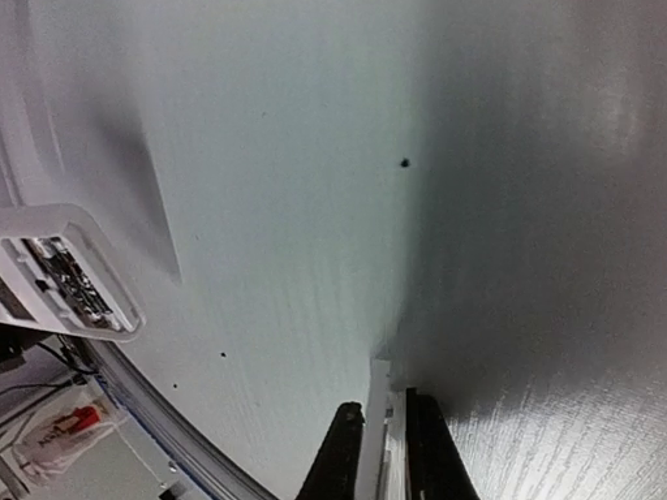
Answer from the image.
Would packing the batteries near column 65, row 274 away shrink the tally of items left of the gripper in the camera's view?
yes
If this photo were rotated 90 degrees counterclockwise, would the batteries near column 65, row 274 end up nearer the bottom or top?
bottom
